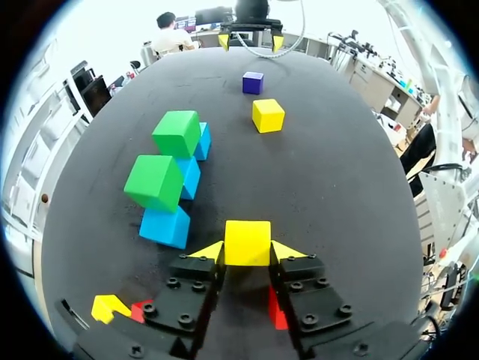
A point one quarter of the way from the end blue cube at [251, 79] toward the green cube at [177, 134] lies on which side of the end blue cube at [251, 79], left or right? left
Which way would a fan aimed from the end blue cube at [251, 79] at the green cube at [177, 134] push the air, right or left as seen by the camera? left
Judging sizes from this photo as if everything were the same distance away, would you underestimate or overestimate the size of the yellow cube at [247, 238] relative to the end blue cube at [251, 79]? overestimate
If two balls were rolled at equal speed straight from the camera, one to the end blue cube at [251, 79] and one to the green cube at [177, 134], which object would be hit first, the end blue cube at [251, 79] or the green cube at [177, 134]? the green cube
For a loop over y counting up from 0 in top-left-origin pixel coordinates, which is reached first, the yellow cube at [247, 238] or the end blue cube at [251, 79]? the end blue cube
